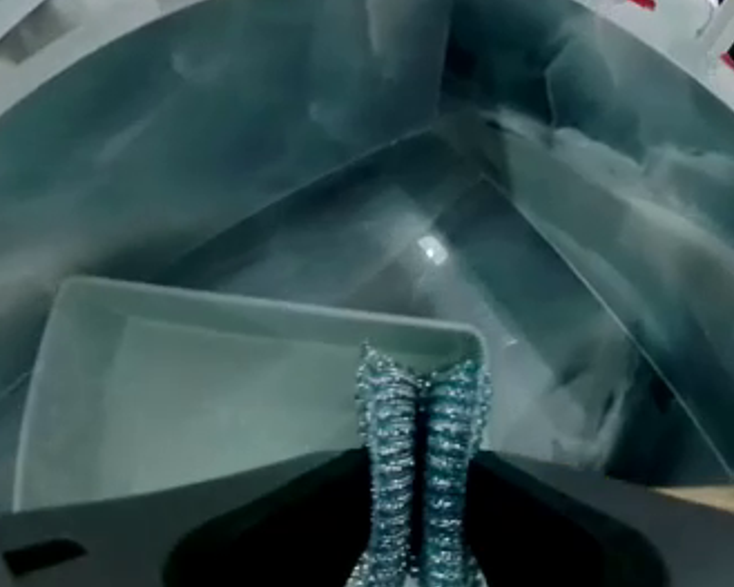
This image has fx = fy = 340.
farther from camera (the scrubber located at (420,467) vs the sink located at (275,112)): the sink
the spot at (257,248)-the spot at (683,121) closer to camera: the spot at (683,121)
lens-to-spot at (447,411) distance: 0.10 m
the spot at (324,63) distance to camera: 0.15 m
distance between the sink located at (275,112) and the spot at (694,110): 0.18 m
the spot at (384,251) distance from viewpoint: 0.19 m
